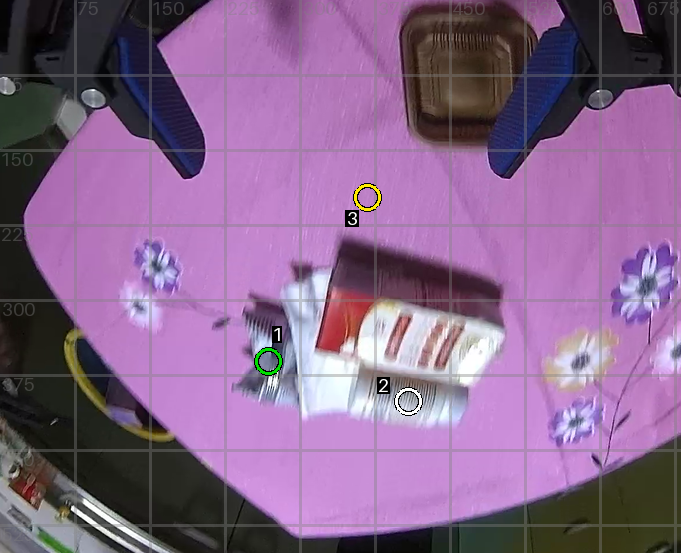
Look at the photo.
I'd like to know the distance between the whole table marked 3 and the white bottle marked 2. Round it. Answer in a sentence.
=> Taking depth into account, the whole table marked 3 and the white bottle marked 2 are 14 centimeters apart.
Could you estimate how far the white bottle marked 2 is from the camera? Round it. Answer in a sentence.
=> The z-distance from the camera to the white bottle marked 2 is 23 centimeters.
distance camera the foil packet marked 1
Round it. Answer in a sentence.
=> The distance between the camera and the foil packet marked 1 comes out to 24 centimeters.
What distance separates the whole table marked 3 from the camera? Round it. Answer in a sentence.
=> The whole table marked 3 sits 21 centimeters from the camera.
